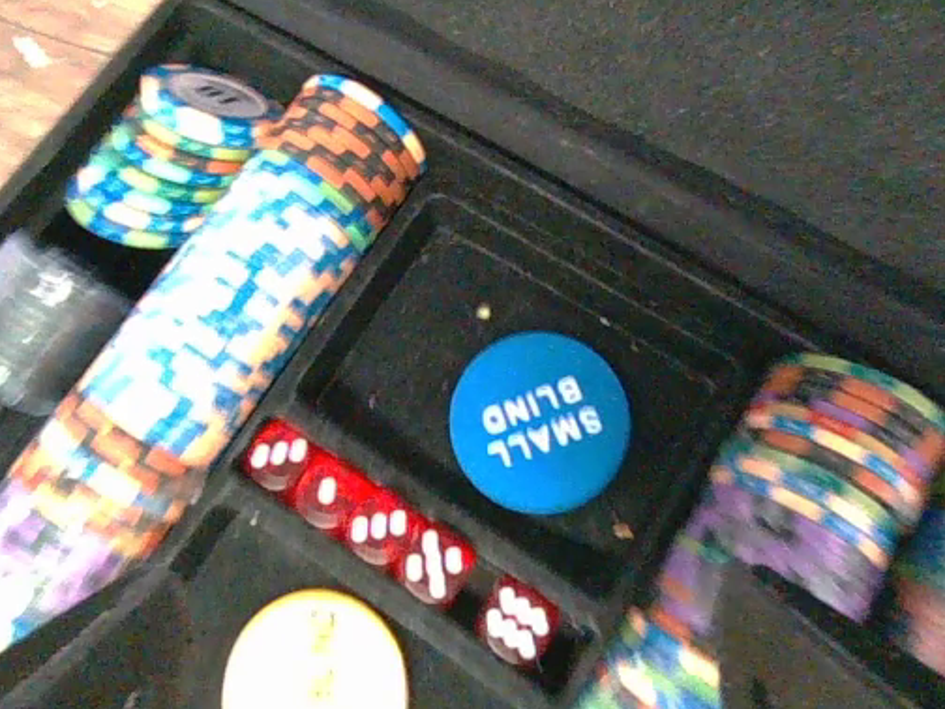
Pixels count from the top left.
[request] What's the end-effector-frame vertical offset between the gripper's line and the case at x=728, y=130? Use a full sentence.
[reply] In the gripper frame, the case at x=728, y=130's up/down displacement from the approach line is 4.5 centimetres up.
[request] remaining TCP advance to the case at x=728, y=130? Use a full sentence.
[reply] Counting only the direction the gripper points, the case at x=728, y=130 is ahead of the jaw tips by 10.1 centimetres.
[request] How far does the hand need to go straight ahead to be even with the blue disc at x=540, y=409? Use a full sentence.
[reply] In the pointing direction, the distance still to close between the jaws and the blue disc at x=540, y=409 is 10.0 centimetres.
